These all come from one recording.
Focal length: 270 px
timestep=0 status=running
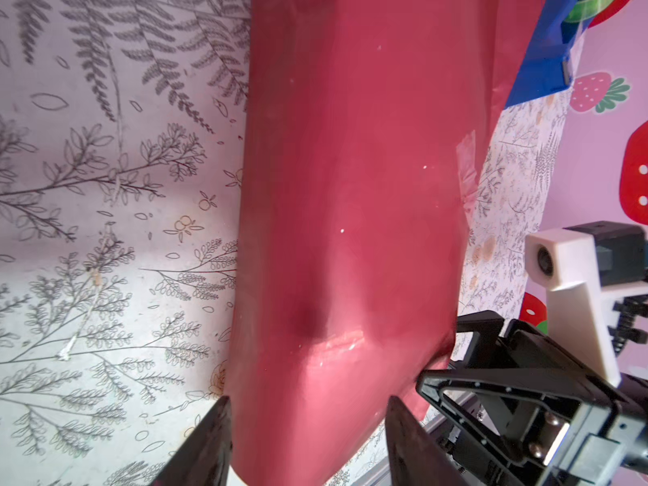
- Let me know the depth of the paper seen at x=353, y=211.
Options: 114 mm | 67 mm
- 114 mm
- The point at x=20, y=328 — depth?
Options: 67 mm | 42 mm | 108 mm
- 108 mm
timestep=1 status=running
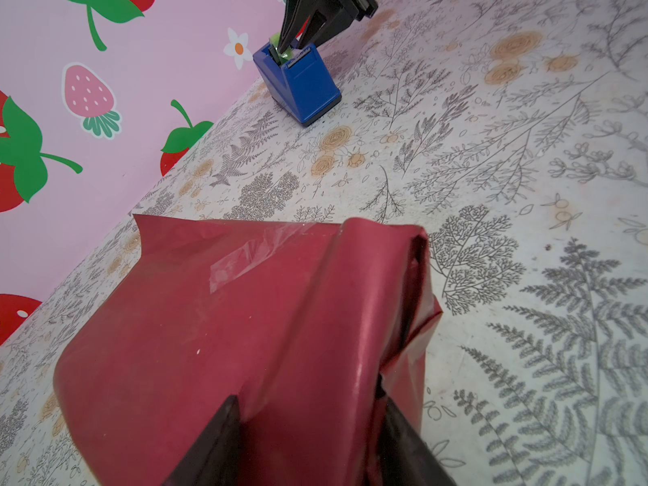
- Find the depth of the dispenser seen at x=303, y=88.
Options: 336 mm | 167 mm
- 336 mm
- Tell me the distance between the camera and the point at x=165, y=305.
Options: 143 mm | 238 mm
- 143 mm
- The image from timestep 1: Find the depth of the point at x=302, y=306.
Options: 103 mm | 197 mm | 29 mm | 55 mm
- 103 mm
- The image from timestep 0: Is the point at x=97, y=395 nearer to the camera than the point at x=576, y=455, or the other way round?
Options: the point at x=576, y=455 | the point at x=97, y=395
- the point at x=97, y=395
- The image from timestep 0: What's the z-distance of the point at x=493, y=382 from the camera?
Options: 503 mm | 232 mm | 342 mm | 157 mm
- 157 mm
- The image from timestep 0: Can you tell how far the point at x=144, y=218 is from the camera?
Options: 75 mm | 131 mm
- 131 mm
